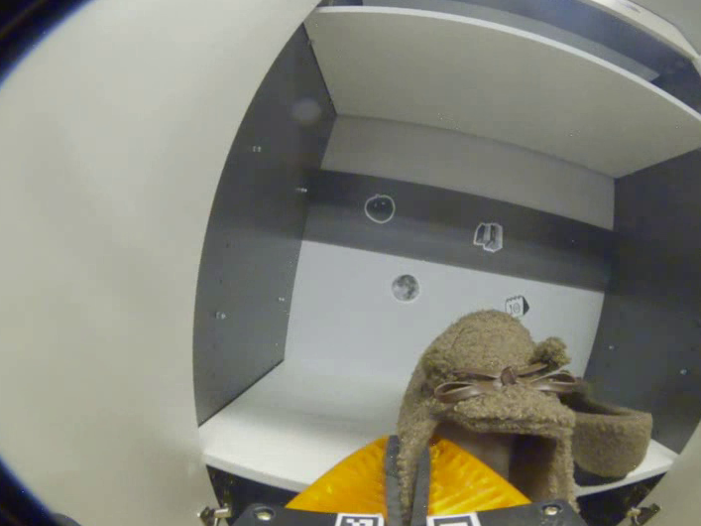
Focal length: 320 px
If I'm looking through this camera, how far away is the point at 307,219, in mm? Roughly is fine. 683 mm
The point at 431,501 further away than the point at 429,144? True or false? False
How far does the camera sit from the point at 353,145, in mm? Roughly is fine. 668 mm
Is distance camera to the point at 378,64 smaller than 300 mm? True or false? False
